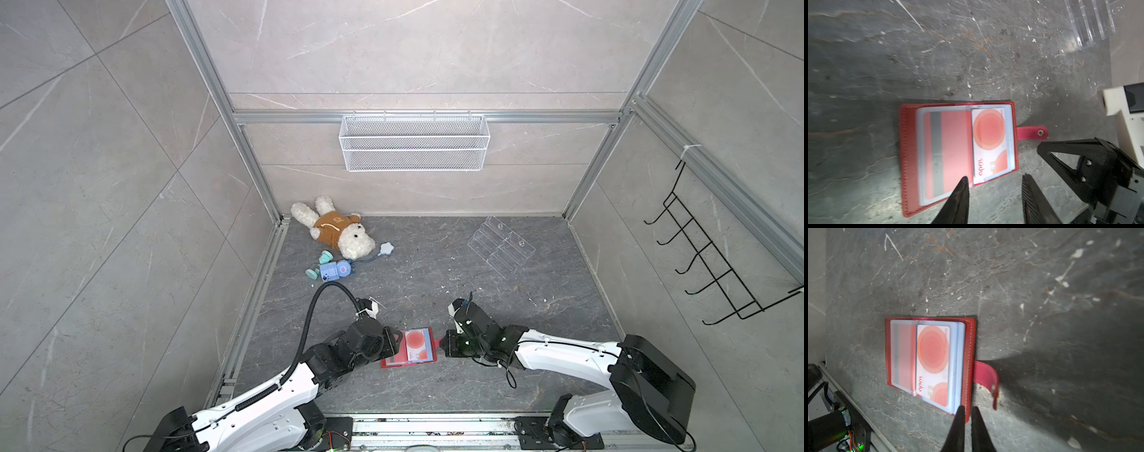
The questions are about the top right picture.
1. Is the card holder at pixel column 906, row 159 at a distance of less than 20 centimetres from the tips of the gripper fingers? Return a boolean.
true
